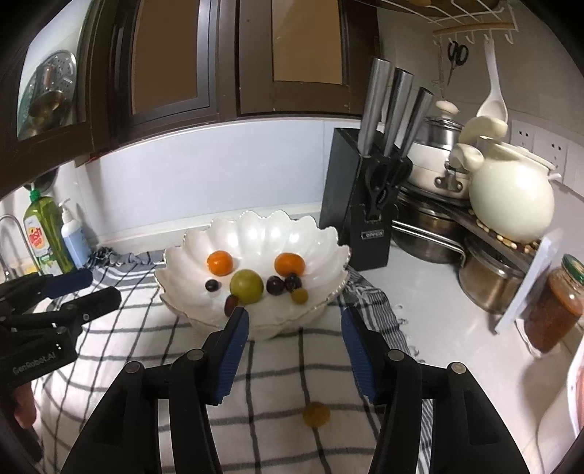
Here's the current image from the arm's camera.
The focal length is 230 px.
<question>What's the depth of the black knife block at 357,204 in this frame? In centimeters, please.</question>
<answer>About 33.0cm from the camera.</answer>
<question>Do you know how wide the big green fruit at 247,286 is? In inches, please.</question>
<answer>It's about 1.9in across.</answer>
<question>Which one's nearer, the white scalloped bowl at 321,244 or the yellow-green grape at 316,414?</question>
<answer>It's the yellow-green grape.</answer>
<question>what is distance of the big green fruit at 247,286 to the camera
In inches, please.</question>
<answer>Its depth is about 11.5in.</answer>
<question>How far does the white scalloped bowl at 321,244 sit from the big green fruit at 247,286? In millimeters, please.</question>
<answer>~146mm</answer>
